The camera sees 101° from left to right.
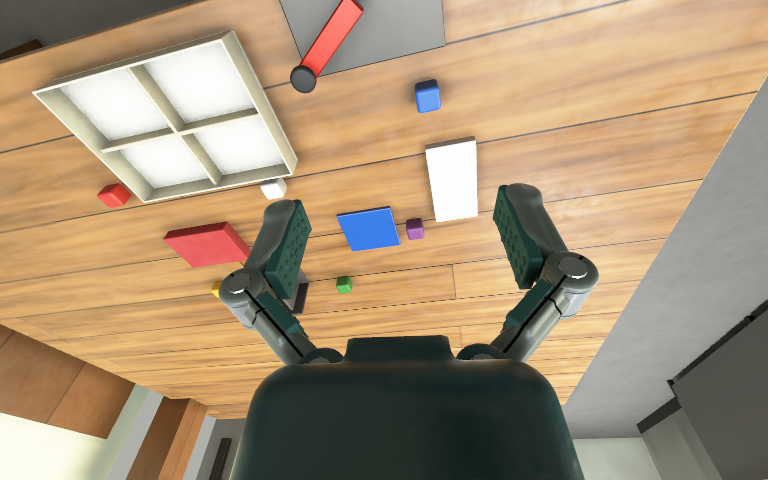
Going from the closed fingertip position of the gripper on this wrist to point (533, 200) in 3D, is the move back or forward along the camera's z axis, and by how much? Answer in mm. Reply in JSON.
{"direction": "back", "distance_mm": 17}

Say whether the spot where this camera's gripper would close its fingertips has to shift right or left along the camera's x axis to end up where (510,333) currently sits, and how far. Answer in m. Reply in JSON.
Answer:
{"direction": "right", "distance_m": 0.025}

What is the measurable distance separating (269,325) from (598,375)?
3927mm

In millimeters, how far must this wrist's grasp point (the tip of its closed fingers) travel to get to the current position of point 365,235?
489

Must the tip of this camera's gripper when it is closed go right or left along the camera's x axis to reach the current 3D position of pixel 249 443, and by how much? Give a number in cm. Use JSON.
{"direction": "left", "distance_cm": 2.8}

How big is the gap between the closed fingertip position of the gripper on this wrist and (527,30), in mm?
368

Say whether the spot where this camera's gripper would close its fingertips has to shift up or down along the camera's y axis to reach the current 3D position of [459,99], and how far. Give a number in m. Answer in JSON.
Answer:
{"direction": "up", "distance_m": 0.173}

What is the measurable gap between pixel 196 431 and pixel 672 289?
2.785m

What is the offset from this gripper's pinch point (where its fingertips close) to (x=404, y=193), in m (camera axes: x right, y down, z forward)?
(0.029, -0.066, 0.421)

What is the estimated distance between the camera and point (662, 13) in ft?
1.145

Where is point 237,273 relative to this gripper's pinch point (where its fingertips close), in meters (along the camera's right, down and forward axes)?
(-0.049, 0.022, -0.025)

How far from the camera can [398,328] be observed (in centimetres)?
89.7

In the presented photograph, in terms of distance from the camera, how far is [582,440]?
16.749ft

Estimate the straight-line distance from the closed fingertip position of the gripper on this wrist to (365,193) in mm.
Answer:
430

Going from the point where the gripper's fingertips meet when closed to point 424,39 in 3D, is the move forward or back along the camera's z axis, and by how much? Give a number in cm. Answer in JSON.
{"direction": "forward", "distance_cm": 24.5}

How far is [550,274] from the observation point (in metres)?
0.083

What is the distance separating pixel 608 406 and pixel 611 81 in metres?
4.745

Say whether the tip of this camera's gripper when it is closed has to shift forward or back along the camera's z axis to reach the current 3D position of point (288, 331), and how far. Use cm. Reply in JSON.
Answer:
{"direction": "back", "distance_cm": 3.8}

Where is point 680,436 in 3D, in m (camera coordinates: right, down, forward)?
(3.276, 2.171, 3.528)

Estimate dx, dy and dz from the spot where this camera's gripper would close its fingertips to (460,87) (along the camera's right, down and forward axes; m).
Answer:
(0.093, -0.184, 0.291)
